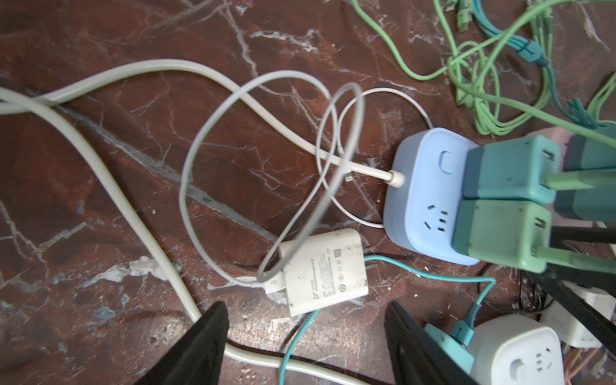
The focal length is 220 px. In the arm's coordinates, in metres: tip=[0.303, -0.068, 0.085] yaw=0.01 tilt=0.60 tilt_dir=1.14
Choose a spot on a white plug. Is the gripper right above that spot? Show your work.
White plug: pixel (324, 272)
Going straight down, the gripper lands at: (282, 278)
Gap right in the image ≈ 0.029 m
Gap up in the image ≈ 0.003 m
Image right, in the arm's axes = (cos(yaw), sin(yaw)) = (cos(0.01), sin(0.01)) = (1.000, 0.010)
Image up, in the arm's axes = (-sin(yaw), cos(yaw)) = (-0.010, 1.000)
Move = gap right · image right + gap up · image up = 0.029 · (1.000, 0.010) + 0.003 · (-0.010, 1.000) = (0.029, 0.003) m
New position = tip + move = (0.303, -0.068) + (0.029, 0.003) = (0.332, -0.065) m
Distance to move = √(0.029² + 0.003²) = 0.029 m
Lined up (within 0.02 m)? 0.029 ≥ 0.02, so no
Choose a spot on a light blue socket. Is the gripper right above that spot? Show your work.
Light blue socket: pixel (423, 199)
Going straight down, the gripper lands at: (282, 278)
Gap right in the image ≈ 0.110 m
Gap up in the image ≈ 0.050 m
Image right, in the arm's axes = (cos(yaw), sin(yaw)) = (cos(0.01), sin(0.01)) = (1.000, 0.010)
Image up, in the arm's axes = (-sin(yaw), cos(yaw)) = (-0.010, 1.000)
Move = gap right · image right + gap up · image up = 0.110 · (1.000, 0.010) + 0.050 · (-0.010, 1.000) = (0.110, 0.051) m
New position = tip + move = (0.303, -0.068) + (0.110, 0.051) = (0.413, -0.017) m
Distance to move = √(0.110² + 0.051²) = 0.121 m
Lined up (within 0.02 m)? 0.121 ≥ 0.02, so no
